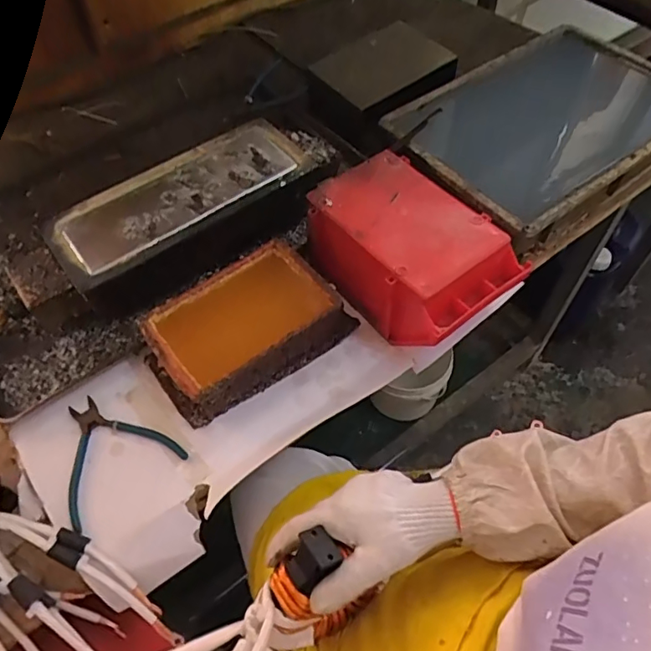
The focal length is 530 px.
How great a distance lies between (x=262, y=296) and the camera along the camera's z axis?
0.63 meters

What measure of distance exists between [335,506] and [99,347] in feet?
1.26

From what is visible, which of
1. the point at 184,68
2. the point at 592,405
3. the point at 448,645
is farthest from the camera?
the point at 592,405

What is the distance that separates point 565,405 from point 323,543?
121.5cm

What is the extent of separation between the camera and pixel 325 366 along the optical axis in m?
0.64

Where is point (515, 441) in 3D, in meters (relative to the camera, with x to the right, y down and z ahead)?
(0.154, 0.094, 0.430)

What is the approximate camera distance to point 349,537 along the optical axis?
430mm

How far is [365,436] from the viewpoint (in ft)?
4.68

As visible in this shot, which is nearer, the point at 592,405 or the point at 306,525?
the point at 306,525

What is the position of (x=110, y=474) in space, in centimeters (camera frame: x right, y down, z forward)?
(-23.1, 16.0, 57.2)

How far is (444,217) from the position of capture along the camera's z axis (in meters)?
0.61

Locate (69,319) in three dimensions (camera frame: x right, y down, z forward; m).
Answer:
(-0.317, -0.008, 0.658)

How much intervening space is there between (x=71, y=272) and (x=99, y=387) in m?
0.14

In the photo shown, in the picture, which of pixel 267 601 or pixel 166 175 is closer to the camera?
pixel 267 601

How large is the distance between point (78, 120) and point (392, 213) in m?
0.66

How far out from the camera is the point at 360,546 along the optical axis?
42.5cm

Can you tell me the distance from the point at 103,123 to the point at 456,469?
85.1cm

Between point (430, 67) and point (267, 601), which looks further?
point (430, 67)

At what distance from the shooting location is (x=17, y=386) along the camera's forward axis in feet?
2.09

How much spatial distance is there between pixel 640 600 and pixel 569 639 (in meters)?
0.04

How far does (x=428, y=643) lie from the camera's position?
0.43 metres

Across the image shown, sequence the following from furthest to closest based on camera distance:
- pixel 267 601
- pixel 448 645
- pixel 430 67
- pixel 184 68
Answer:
pixel 184 68 → pixel 430 67 → pixel 267 601 → pixel 448 645

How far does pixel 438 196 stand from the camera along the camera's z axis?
62.4 cm
